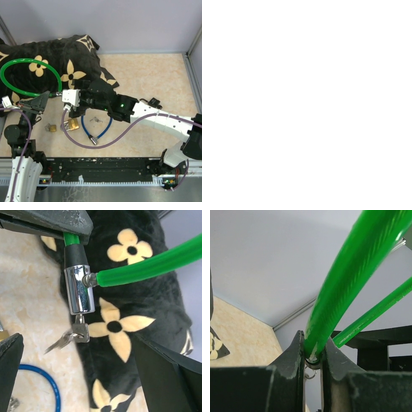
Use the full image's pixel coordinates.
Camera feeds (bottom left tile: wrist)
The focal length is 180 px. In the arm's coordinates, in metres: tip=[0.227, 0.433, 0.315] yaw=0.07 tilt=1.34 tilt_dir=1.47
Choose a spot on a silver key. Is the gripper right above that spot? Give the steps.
Silver key: pixel (80, 330)
Going straight down, the gripper lands at: (79, 337)
Gap right in the picture ≈ 0.000 m
Gap up in the picture ≈ 0.006 m
Picture right, in the arm's axes = (cos(yaw), sin(yaw)) = (cos(0.07), sin(0.07)) = (0.998, 0.070)
Picture up, in the arm's axes = (-sin(yaw), cos(yaw)) = (-0.070, 0.998)
Move = gap right * picture right + gap up * picture up = 0.000 * (0.998, 0.070) + 0.006 * (-0.070, 0.998) = (0.000, 0.006) m
Goal = tip + move = (0.227, 0.433) + (0.000, 0.006) = (0.227, 0.439) m
Distance to move = sqrt(0.000^2 + 0.006^2) = 0.006 m
Lined up (within 0.02 m)? 0.006 < 0.02, so yes
